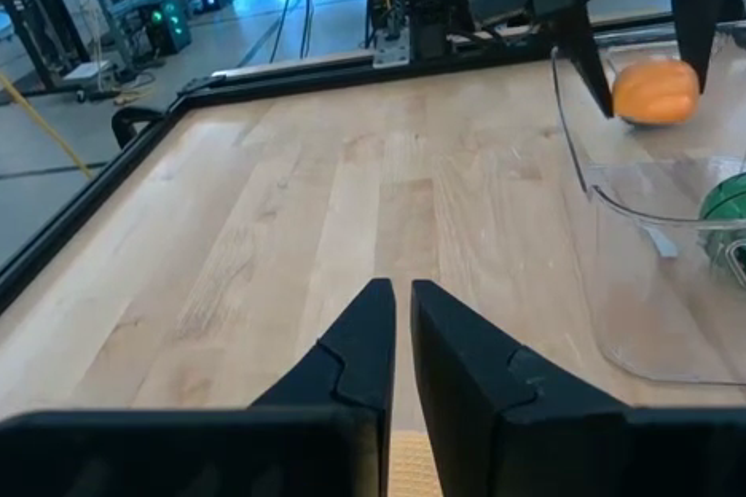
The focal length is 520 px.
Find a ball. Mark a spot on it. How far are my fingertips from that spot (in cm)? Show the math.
Where the fingertips would meet: at (405, 306), depth ≈ 11.0 cm
Ball: at (657, 91), depth ≈ 28.3 cm
Ahead = object depth - fingertip depth = 28.3 - 11.0 = 17.3 cm
Right of the fingertips ≈ 15.5 cm
Down from the fingertips ≈ -8.8 cm
Straight-line distance = sqrt(ahead^2 + right^2 + down^2) = sqrt(17.3^2 + 15.5^2 + (-8.8)^2) = 24.8 cm
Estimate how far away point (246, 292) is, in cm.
38.5
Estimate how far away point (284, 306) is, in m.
0.364
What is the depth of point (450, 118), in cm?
57.8
